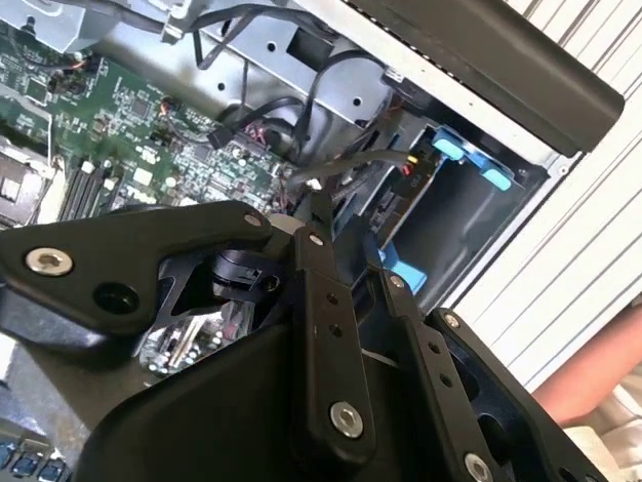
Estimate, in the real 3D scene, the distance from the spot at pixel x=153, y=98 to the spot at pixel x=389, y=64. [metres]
0.222 metres
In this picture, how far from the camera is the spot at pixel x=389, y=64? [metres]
0.181 metres
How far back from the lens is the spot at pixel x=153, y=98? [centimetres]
32.4 centimetres
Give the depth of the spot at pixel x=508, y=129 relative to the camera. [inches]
7.7 inches
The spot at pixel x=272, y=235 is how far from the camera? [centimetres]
11.2 centimetres
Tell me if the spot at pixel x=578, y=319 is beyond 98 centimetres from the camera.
no
